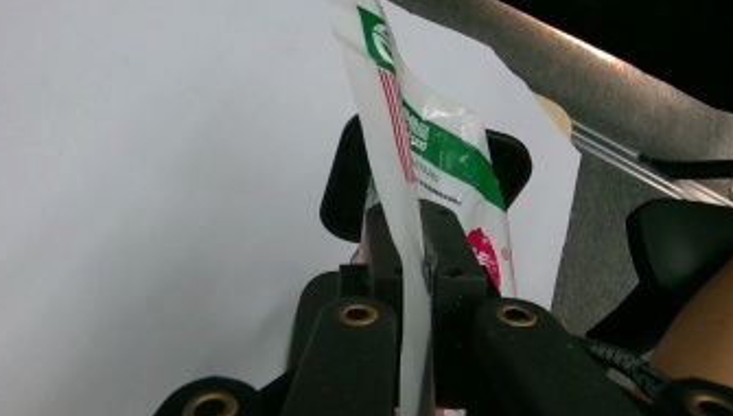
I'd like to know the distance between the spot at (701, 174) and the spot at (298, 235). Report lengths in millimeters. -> about 1353 millimeters
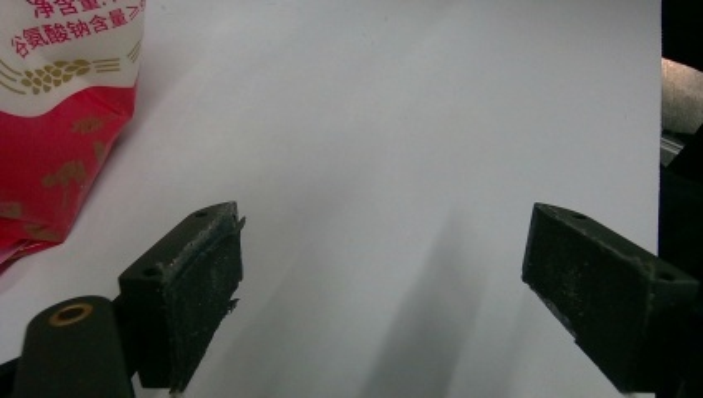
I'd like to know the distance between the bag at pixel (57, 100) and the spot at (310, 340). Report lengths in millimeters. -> about 106 millimeters
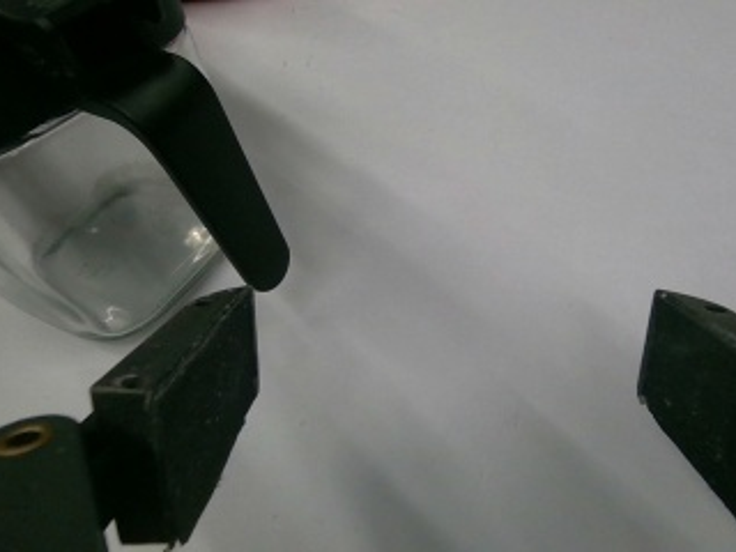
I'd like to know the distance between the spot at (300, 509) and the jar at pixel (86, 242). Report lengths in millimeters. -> about 87 millimeters
